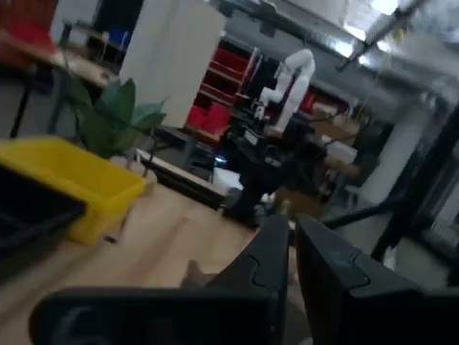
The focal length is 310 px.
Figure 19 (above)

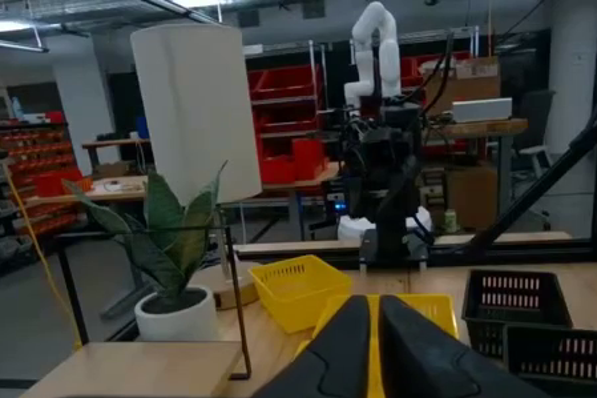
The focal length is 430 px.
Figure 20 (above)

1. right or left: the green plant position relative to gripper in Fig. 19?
left
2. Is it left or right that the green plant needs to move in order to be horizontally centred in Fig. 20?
right
